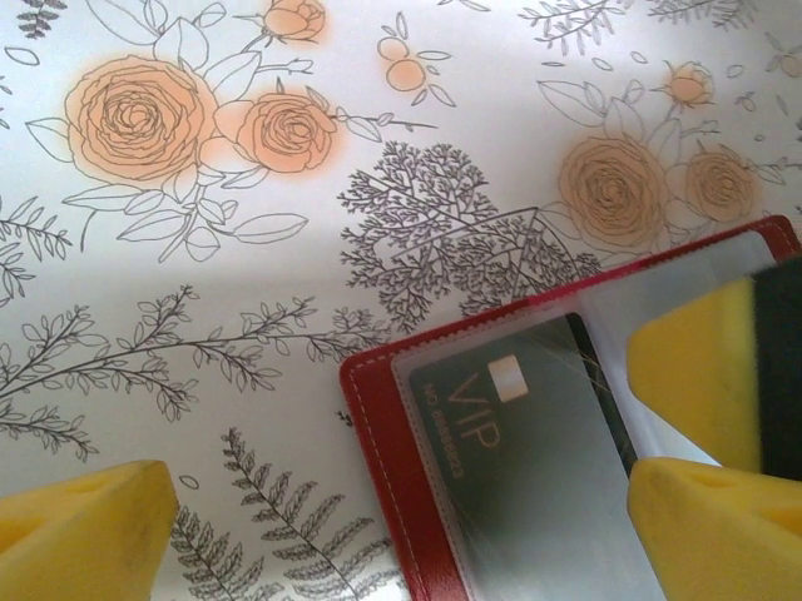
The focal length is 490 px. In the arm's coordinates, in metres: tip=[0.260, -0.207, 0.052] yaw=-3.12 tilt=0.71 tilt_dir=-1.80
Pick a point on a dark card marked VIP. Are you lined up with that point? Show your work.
Dark card marked VIP: pixel (526, 438)
Going straight down, the gripper lands at: (385, 462)
Error right in the picture: about 0.039 m
Error up in the picture: about 0.005 m
Picture right, in the arm's axes = (cos(yaw), sin(yaw)) = (cos(-3.12), sin(-3.12)) = (-1.000, -0.022)
Picture up, in the arm's axes = (-sin(yaw), cos(yaw)) = (0.022, -1.000)
Move = error right * picture right + error up * picture up = 0.039 * (-1.000, -0.022) + 0.005 * (0.022, -1.000) = (-0.039, -0.006) m
Goal = tip + move = (0.260, -0.207) + (-0.039, -0.006) = (0.221, -0.213) m
Length of the move = sqrt((-0.039)^2 + (-0.006)^2) = 0.039 m
Lined up (within 0.02 m)? 0.039 >= 0.02, so no
